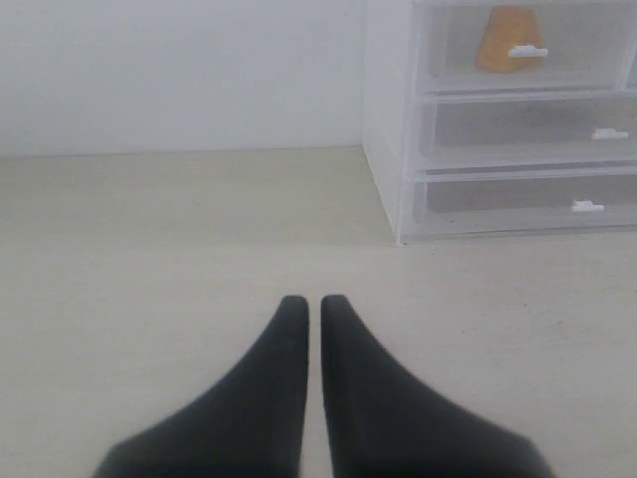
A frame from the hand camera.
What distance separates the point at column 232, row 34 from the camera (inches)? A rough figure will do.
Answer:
approximately 24 inches
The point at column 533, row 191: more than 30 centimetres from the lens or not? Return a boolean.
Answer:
true
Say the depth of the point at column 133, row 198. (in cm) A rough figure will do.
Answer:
approximately 57 centimetres
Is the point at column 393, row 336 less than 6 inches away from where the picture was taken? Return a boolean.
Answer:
false
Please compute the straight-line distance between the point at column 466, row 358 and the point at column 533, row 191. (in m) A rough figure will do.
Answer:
approximately 0.19 metres
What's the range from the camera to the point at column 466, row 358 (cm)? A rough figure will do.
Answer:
approximately 35 centimetres
